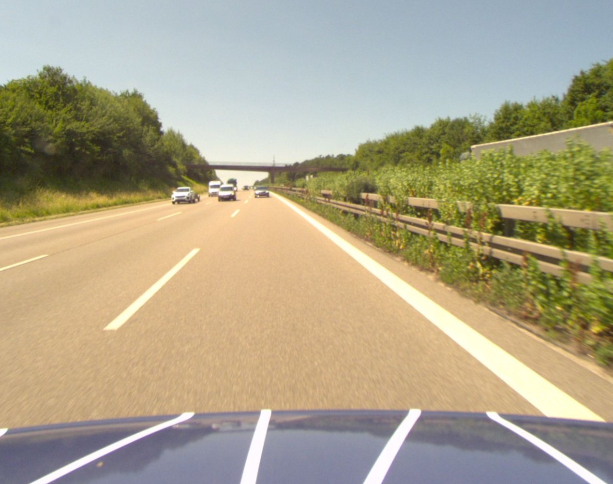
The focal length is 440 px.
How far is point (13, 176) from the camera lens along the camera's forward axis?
1292 inches

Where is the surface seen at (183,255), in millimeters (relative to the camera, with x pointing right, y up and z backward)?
(-3112, -293, -10794)

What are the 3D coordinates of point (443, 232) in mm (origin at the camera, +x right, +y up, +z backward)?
(2418, 210, -8263)

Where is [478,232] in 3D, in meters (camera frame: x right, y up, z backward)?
(2.53, 0.18, -6.91)

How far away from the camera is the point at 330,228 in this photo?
52.6 ft

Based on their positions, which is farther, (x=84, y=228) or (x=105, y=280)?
(x=84, y=228)

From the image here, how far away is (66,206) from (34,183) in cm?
451

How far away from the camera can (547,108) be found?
43990mm

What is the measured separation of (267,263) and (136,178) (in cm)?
6237

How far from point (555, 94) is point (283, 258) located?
45.5 m

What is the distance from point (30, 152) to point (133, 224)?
22672mm

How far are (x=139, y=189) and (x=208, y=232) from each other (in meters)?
48.5

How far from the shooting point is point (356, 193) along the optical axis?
15940 millimetres

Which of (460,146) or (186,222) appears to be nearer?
(186,222)

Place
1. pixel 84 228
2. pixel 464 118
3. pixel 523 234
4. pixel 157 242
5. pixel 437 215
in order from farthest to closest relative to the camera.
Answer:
pixel 464 118, pixel 84 228, pixel 157 242, pixel 437 215, pixel 523 234

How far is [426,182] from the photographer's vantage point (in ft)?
34.4

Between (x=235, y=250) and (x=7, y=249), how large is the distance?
7.39 m

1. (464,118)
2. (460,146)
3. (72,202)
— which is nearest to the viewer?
(72,202)

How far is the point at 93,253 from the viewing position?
37.2 ft

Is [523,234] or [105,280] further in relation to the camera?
[105,280]

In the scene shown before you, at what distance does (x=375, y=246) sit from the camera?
11.1 metres

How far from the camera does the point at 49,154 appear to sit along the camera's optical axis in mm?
37534

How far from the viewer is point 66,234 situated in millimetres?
16436
